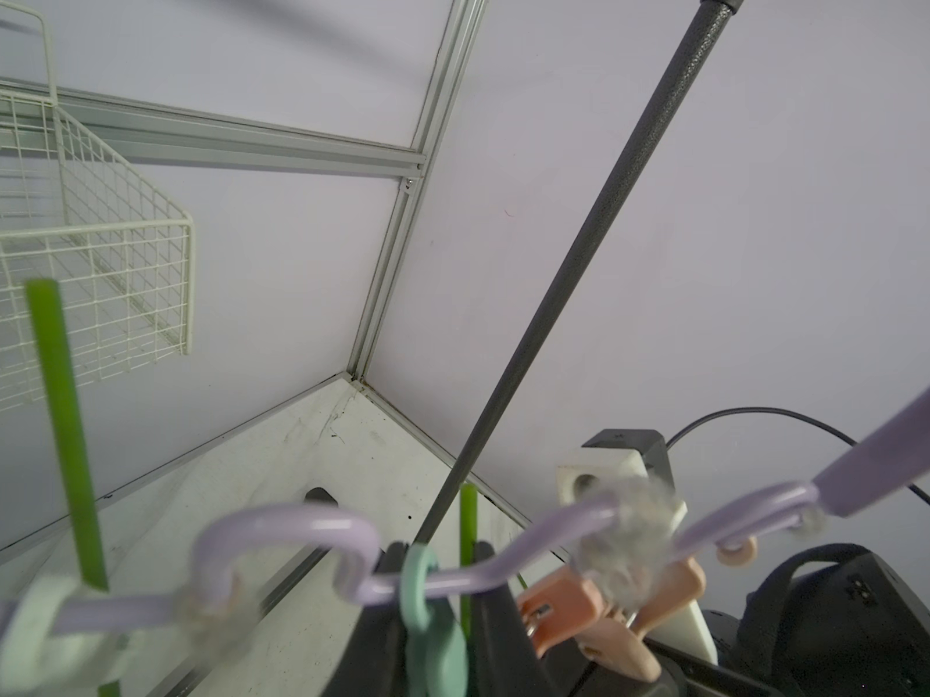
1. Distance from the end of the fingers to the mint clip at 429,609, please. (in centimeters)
2.4 centimeters from the fingertips.
